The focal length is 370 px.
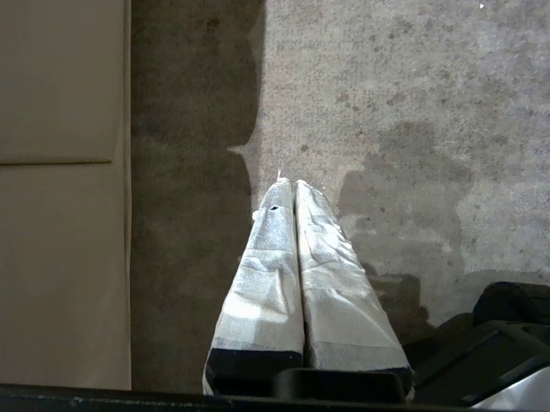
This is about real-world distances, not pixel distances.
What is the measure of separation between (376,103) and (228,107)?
0.660ft

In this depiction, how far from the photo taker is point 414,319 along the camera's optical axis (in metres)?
0.55

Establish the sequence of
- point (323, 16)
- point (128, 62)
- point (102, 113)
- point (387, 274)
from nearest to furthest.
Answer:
point (102, 113)
point (128, 62)
point (323, 16)
point (387, 274)

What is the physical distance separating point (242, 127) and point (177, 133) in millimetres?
91

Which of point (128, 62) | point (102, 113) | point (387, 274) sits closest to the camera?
point (102, 113)

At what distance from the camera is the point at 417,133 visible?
1.701 feet

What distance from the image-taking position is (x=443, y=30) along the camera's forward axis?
50.2 cm

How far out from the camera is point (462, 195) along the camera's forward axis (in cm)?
52.9

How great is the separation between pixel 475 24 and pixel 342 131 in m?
0.22

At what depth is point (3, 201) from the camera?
0.19 meters

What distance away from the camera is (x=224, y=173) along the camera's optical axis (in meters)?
0.52

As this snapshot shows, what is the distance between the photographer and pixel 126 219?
0.37 meters

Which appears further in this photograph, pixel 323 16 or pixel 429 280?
pixel 429 280

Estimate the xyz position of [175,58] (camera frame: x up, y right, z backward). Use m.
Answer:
(0.201, -0.136, -0.503)

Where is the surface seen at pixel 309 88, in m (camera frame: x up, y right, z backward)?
(0.159, 0.046, -0.510)

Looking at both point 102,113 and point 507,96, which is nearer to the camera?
point 102,113

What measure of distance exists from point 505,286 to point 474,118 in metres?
0.23

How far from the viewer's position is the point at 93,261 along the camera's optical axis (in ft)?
0.96

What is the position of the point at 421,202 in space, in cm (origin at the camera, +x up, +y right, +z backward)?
(0.4, 20.5, -53.0)

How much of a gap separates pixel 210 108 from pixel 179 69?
67 mm

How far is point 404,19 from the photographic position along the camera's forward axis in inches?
19.69

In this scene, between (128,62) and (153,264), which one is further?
(153,264)

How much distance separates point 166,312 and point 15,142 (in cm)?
40.3
